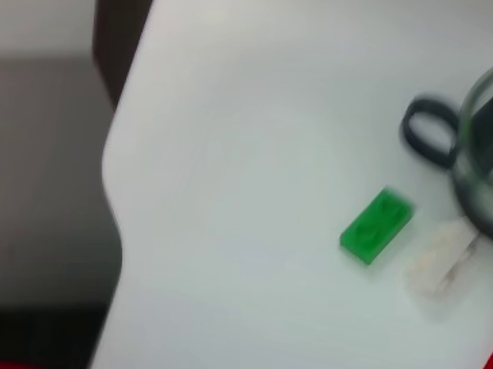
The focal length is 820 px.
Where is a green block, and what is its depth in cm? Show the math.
Position in the image: (389, 212)
Opposite edges: (351, 253), (402, 198)
Size in pixels = sqrt((402 - 351)^2 + (253 - 198)^2) = 75 px
True size ≈ 3.4 cm
Depth = focal length * true size / size in pixels = 820 * 3.4 / 75 = 37.2 cm
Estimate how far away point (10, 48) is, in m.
0.695
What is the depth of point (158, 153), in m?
0.376
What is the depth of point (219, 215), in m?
0.363
